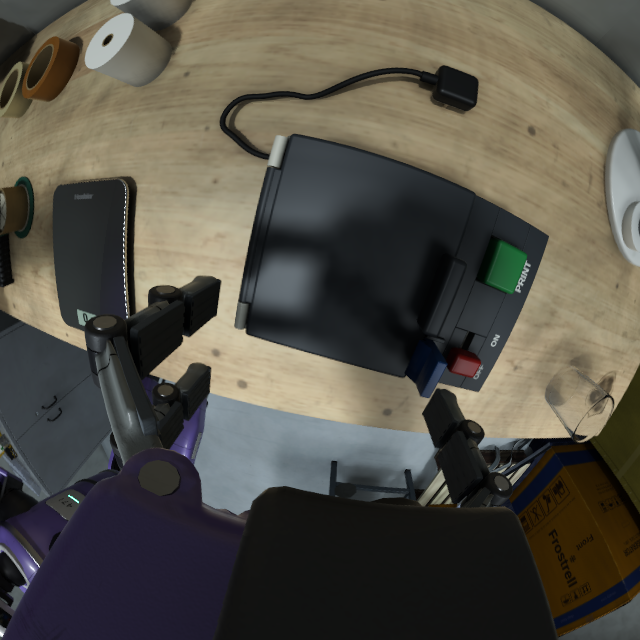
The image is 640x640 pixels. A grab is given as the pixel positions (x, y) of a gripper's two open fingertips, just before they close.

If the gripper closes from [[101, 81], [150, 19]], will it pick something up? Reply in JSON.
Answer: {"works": true}

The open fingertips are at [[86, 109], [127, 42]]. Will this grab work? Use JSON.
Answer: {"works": false, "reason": "finger_hits_object"}

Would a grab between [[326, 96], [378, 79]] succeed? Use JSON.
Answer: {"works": false, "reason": "too_narrow"}

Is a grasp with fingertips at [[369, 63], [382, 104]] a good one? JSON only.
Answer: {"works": true}

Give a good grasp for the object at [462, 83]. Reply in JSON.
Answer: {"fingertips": [[342, 76], [347, 103]]}

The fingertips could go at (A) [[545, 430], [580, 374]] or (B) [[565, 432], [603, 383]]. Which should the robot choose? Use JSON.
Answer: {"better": "B", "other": "slips"}

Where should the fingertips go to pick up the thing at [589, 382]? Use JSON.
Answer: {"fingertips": [[562, 431], [603, 383]]}

